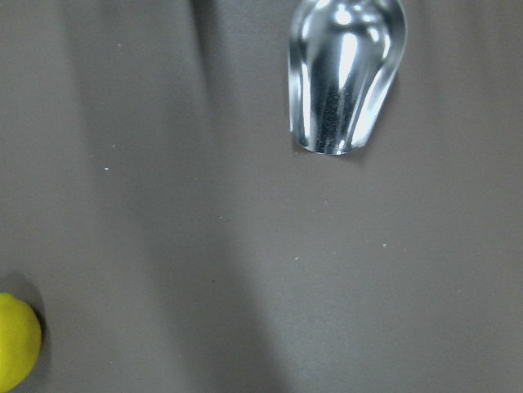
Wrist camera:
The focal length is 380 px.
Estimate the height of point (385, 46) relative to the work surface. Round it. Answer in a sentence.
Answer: Its height is 3cm.
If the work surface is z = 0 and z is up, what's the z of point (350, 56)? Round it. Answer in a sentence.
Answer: It's 3cm up.
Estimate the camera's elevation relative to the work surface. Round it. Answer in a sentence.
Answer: It's 36cm up.
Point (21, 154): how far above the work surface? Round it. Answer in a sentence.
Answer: Its height is 0cm.
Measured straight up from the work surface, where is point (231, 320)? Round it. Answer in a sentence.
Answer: Its height is 0cm.
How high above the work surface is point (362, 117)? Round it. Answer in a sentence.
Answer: It's 2cm up.
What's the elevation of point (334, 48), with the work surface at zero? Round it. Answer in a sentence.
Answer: Its height is 3cm.
